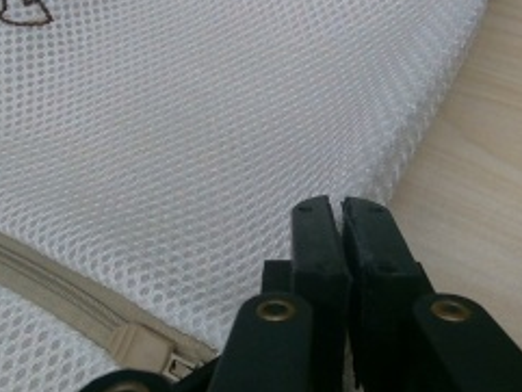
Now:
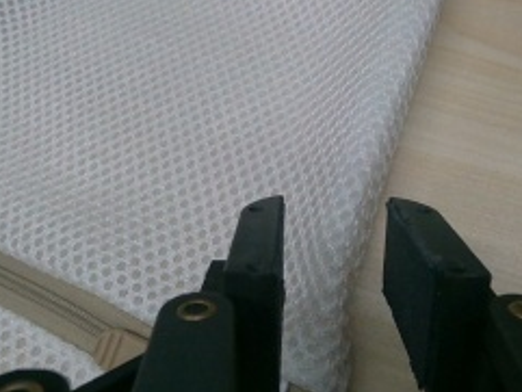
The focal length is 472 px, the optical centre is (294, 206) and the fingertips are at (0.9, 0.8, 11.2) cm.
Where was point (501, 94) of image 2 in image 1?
[499, 208]
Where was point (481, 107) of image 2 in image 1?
[479, 220]
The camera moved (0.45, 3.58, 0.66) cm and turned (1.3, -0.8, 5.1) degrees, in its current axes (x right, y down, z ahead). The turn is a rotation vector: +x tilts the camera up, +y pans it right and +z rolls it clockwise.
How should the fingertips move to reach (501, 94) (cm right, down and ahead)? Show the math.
Match in image 1: (499, 208)
Lens distortion: small
Without the rotation = (499, 208) rotated by (-1.3, 0.8, -5.1) degrees = (507, 200)
Parallax in y = 200 - 94 = 106 px
Pixels from centre = 200 - 206 = -6 px
Depth = (focal length * move down - pixels from centre * move ahead) / parallax = (472 * 3.58 - (-6) * 0.66) / 106 = (1689.76 - (-3.96)) / 106 = 1693.72 / 106 = 16.0 cm
Right of the camera = (x - centre x) * depth / focal length = (501 - 294) * 16.0 / 472 = 7.0 cm
Down from the camera = (y - centre y) * depth / focal length = (94 - 206) * 16.0 / 472 = -3.8 cm
From the fingertips = (right, down, depth) - fingertips = (7.0, -3.8, 16.0) - (0.9, 0.8, 11.2) = (6.1, -4.6, 4.8) cm
Is that point where the fingertips would close? no
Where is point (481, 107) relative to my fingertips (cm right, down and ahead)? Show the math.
Match in image 1: (479, 220)
Lens distortion: small
Without the rotation = (479, 220) rotated by (-1.3, 0.8, -5.1) degrees = (488, 214)
Parallax in y = 214 - 107 = 107 px
Pixels from centre = 214 - 206 = 8 px
Depth = (focal length * move down - pixels from centre * move ahead) / parallax = (472 * 3.58 - 8 * 0.66) / 107 = (1689.76 - 5.28) / 107 = 1684.48 / 107 = 15.7 cm
Right of the camera = (x - centre x) * depth / focal length = (481 - 294) * 15.7 / 472 = 6.2 cm
Down from the camera = (y - centre y) * depth / focal length = (107 - 206) * 15.7 / 472 = -3.3 cm
From the fingertips = (right, down, depth) - fingertips = (6.2, -3.3, 15.7) - (0.9, 0.8, 11.2) = (5.3, -4.1, 4.5) cm
Is that point where the fingertips would close? no
